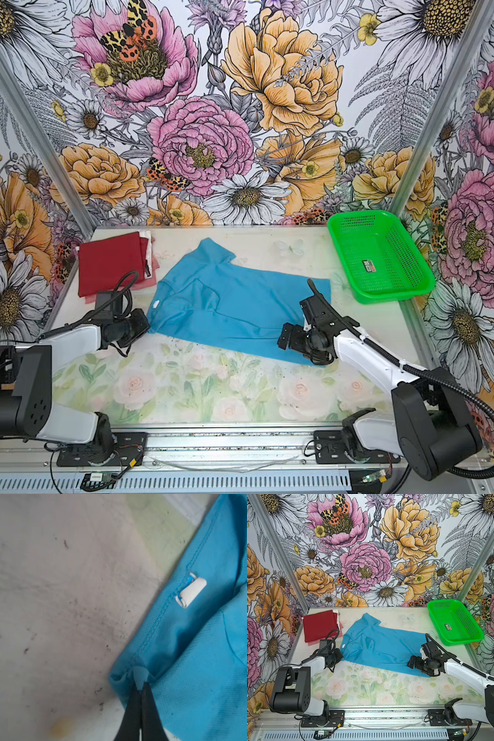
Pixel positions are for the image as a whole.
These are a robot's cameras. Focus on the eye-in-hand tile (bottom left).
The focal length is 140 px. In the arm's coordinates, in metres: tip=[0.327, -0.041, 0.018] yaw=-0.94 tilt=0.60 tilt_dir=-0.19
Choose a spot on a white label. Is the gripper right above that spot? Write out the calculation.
White label: at (191, 593)
Spot straight below the gripper: (135, 686)
Error right in the image ~ 0.042 m
Error up in the image ~ 0.064 m
Image right, in the arm's axes = (cos(yaw), sin(yaw)) = (cos(-0.94), sin(-0.94)) = (0.590, -0.808)
Image up, in the arm's axes = (-sin(yaw), cos(yaw)) = (0.808, 0.590)
Move = error right * image right + error up * image up = 0.042 * (0.590, -0.808) + 0.064 * (0.808, 0.590) = (0.076, 0.004) m
New position = tip + move = (0.327, -0.041) + (0.076, 0.004) = (0.403, -0.037) m
Distance to move = sqrt(0.076**2 + 0.004**2) = 0.076 m
Lined up (within 0.02 m)? 0.076 >= 0.02, so no
